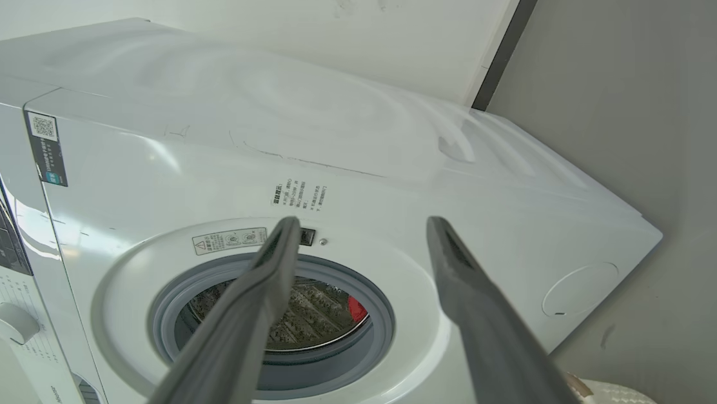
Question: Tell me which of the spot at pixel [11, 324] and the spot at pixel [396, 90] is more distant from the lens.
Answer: The spot at pixel [396, 90].

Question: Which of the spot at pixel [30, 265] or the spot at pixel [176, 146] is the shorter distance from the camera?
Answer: The spot at pixel [176, 146].

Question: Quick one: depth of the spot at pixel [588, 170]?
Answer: 56.9cm.

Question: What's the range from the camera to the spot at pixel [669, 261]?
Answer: 41.4cm.

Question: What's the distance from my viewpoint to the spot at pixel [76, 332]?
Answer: 39.3cm.

